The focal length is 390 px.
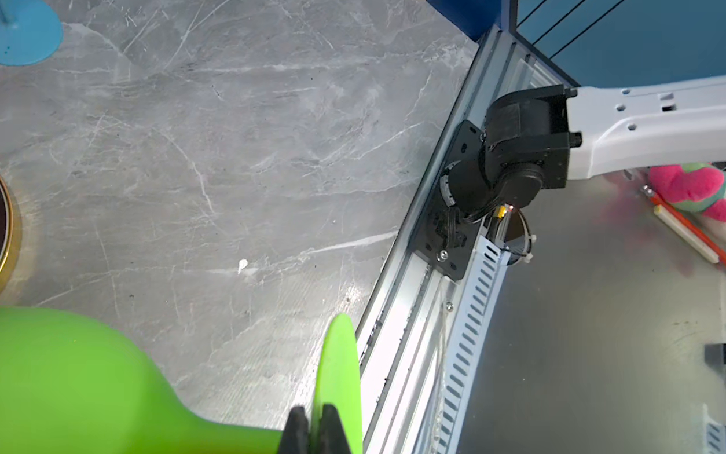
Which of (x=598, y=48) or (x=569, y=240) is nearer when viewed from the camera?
(x=569, y=240)

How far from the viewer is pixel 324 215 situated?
0.398 meters

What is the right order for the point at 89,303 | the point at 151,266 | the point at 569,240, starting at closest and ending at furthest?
the point at 89,303 → the point at 151,266 → the point at 569,240

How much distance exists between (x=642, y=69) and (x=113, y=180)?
707mm

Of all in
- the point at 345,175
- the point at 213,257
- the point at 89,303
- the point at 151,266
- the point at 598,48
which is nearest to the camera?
the point at 89,303

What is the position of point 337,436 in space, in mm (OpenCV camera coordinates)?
(-6, 40, 82)

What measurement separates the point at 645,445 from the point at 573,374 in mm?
115

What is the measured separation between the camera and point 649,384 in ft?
1.787

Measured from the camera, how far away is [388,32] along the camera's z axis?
52.2 cm

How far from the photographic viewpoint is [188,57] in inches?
14.76

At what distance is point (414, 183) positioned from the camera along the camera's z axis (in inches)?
18.34

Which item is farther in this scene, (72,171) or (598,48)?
(598,48)

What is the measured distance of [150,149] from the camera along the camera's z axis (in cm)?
33.2

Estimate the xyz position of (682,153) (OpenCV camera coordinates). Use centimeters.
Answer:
(25.1, -5.6, 34.4)

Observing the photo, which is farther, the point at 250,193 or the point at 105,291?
the point at 250,193

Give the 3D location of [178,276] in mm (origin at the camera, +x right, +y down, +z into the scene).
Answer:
(-158, 39, 316)

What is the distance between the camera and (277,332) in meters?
0.343

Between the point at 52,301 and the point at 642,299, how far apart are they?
688mm

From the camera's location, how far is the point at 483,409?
1.384 ft

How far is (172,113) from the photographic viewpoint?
1.150ft

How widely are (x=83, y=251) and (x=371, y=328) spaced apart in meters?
0.262

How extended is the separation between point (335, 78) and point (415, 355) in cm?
30.2

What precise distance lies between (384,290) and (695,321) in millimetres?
503
